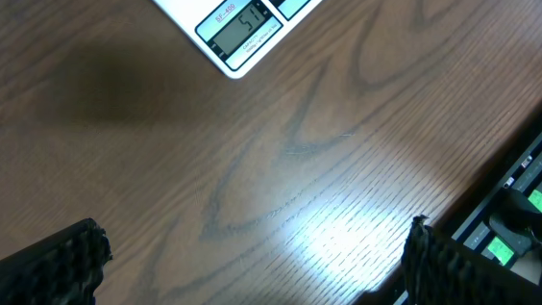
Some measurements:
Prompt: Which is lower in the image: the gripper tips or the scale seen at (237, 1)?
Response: the gripper tips

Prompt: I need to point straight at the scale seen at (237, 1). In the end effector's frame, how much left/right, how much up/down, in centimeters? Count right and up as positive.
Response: [-1.9, 5.4]

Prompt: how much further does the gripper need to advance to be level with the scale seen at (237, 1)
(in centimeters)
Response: 25.0

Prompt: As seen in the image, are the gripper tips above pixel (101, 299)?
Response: yes

